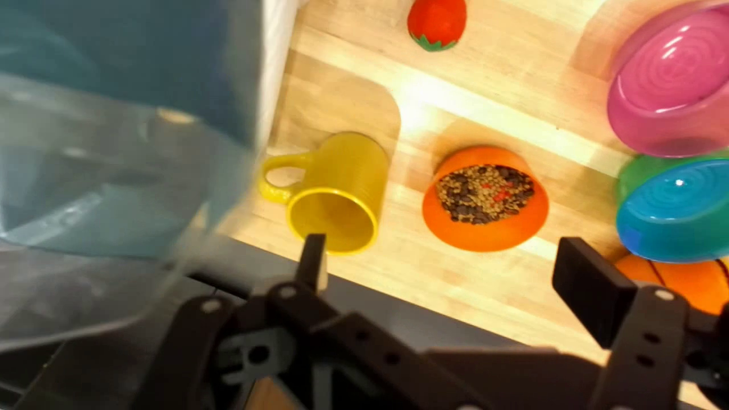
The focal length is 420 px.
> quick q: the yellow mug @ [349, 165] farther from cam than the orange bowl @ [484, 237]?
no
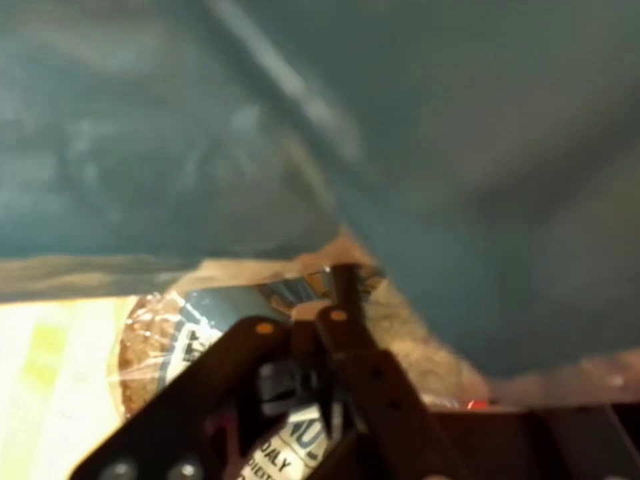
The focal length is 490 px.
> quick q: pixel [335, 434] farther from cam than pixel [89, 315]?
no
